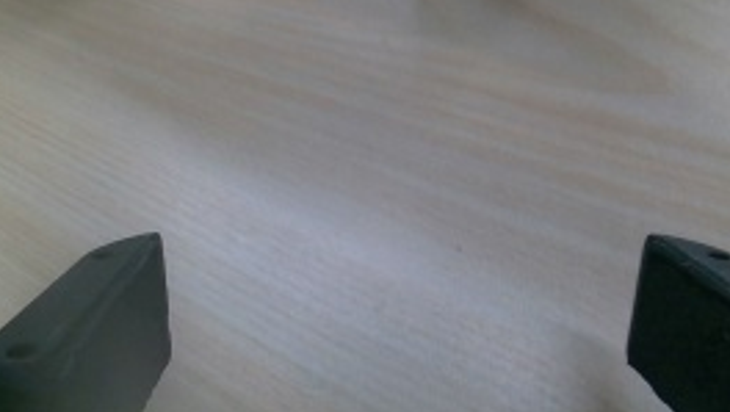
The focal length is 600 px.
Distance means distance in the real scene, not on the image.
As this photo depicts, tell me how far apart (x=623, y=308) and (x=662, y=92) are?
5.7cm

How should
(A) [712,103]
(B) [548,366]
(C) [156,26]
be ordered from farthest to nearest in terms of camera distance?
(C) [156,26] → (A) [712,103] → (B) [548,366]

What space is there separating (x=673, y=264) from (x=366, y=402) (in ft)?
0.20

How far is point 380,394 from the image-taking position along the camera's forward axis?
11.8 centimetres

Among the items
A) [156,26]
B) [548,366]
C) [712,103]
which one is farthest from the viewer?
[156,26]

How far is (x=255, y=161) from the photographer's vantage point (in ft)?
0.49

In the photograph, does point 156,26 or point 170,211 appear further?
point 156,26

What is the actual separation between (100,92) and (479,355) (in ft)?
0.41

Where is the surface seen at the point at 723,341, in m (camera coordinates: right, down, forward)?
(0.044, 0.017, 0.075)

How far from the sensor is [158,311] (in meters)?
0.09

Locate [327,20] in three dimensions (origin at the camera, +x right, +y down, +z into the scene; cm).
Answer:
(-1.1, -5.2, 17.1)

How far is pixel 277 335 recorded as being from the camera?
127 millimetres

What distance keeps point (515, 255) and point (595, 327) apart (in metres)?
0.02

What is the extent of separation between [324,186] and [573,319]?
63 mm

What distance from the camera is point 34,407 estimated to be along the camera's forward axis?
60mm

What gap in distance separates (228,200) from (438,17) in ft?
0.25

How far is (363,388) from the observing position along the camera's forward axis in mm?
119

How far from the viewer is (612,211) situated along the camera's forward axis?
0.13 metres

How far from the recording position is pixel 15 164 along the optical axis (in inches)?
6.24

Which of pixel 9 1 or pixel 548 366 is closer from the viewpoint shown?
pixel 548 366

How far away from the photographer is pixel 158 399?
122 mm

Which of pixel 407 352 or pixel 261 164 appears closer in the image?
pixel 407 352

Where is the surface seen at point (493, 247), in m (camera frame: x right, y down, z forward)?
(0.028, 0.009, 0.132)
